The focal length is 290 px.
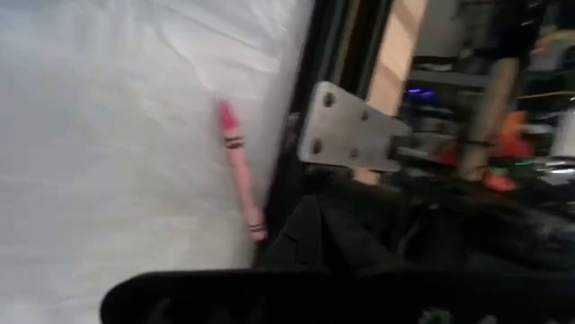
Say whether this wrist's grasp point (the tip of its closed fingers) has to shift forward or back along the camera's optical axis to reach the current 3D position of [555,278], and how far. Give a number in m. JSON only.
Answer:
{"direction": "back", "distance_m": 0.073}

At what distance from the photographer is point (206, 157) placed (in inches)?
5.90

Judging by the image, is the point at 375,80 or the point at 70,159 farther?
the point at 375,80

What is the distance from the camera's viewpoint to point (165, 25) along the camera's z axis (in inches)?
4.61

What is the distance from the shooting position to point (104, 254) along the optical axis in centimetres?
12.1

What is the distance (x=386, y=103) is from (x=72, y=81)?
284 millimetres

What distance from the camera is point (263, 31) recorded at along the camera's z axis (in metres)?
0.157

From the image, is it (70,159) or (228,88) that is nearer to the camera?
(70,159)

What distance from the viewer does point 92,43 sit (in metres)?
0.099

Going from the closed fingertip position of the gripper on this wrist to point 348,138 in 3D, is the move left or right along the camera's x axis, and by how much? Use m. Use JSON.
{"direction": "right", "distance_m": 0.035}

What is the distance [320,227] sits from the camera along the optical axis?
81mm

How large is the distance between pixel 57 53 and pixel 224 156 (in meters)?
0.083

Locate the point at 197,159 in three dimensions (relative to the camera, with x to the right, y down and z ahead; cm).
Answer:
(-4.6, -0.2, 14.6)

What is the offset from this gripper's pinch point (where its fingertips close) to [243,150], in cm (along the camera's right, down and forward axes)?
(-3.5, -2.5, 5.4)

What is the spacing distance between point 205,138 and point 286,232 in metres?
0.087

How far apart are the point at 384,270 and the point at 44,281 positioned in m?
0.122

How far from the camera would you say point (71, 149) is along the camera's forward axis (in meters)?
0.103

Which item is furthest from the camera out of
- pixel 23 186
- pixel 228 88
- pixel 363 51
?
pixel 363 51

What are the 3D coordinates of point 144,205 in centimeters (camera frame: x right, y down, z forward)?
(-6.5, 1.9, 13.0)

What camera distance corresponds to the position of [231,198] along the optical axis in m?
0.170

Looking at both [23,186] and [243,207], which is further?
[243,207]

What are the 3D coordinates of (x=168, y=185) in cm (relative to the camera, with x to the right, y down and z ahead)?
(-5.7, 1.1, 13.7)

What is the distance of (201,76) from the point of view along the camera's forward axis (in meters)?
0.136

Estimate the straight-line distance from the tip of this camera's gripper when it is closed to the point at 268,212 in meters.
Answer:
0.092

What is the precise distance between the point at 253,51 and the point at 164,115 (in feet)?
0.197

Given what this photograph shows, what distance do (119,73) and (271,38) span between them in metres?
0.085

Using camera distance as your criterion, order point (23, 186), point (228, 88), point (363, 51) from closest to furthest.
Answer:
point (23, 186) < point (228, 88) < point (363, 51)
